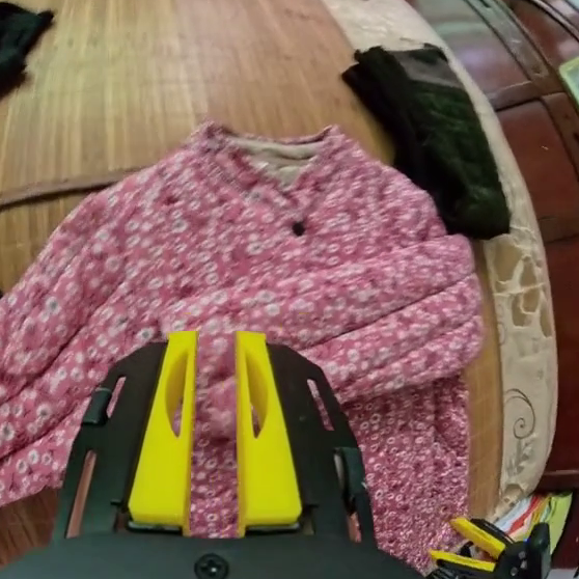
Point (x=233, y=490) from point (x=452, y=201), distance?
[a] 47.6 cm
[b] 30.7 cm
[a] 47.6 cm
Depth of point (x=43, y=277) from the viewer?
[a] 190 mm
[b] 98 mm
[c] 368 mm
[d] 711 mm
[a] 190 mm
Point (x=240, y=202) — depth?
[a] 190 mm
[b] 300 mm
[b] 300 mm
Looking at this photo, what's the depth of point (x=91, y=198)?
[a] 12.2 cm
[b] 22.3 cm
[b] 22.3 cm
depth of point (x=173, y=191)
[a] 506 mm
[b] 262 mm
[b] 262 mm
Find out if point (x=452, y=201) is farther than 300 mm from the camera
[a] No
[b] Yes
[b] Yes
